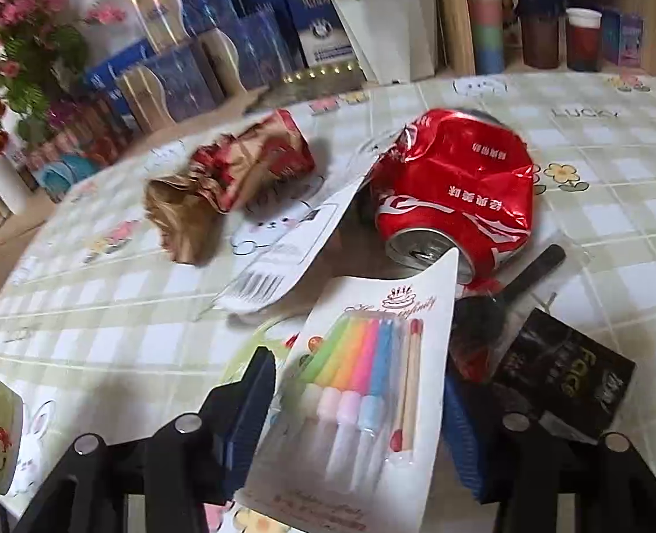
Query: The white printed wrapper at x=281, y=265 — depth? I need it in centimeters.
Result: It's roughly 15.5 cm from the lens.
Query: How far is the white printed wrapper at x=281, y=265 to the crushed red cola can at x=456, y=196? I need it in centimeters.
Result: Approximately 11.2 cm.
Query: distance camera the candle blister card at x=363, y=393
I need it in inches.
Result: It's 4.4 in away.
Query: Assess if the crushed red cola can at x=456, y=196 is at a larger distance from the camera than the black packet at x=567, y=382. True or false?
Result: True.
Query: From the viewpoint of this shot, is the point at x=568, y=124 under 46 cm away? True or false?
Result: True.
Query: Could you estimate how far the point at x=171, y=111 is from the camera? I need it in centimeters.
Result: That's 69.1 cm.
